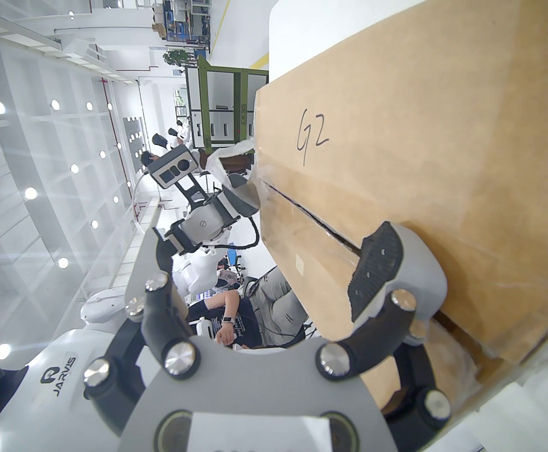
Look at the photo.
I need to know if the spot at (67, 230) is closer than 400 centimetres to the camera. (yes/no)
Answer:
no
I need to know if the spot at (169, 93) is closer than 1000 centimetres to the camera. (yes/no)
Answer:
yes
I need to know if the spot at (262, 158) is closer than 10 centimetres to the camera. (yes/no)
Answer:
no
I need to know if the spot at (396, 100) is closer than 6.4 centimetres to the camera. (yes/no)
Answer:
no
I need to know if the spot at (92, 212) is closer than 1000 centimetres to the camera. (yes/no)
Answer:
yes
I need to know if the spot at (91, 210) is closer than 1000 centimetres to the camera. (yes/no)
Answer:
yes
